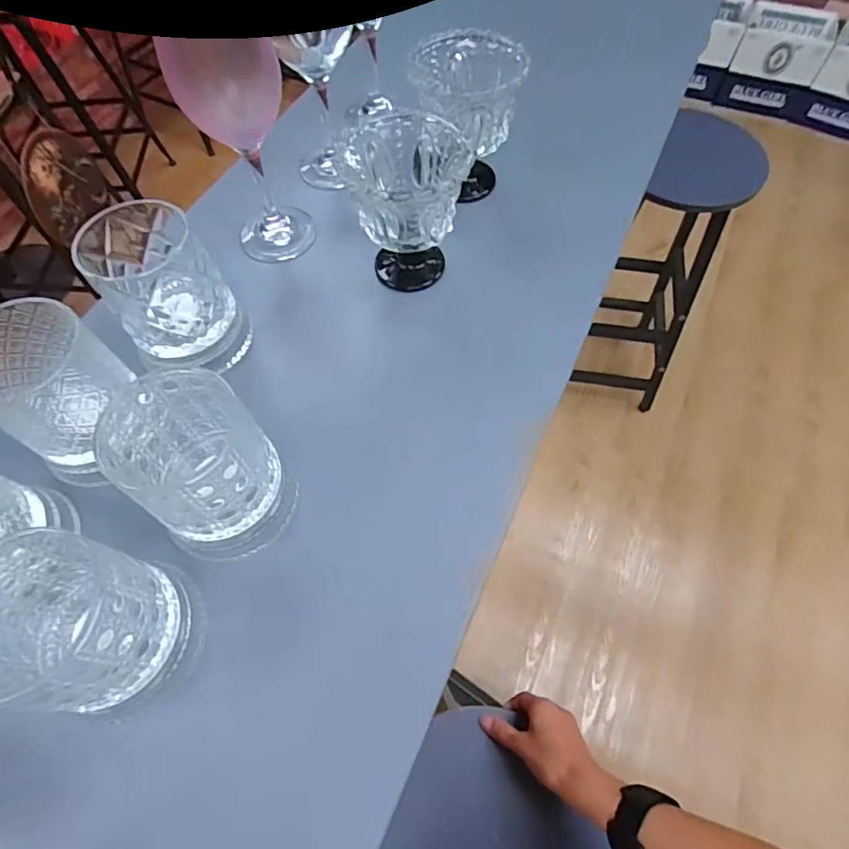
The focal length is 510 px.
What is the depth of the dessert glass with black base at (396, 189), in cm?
41.4
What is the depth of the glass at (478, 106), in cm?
45.6
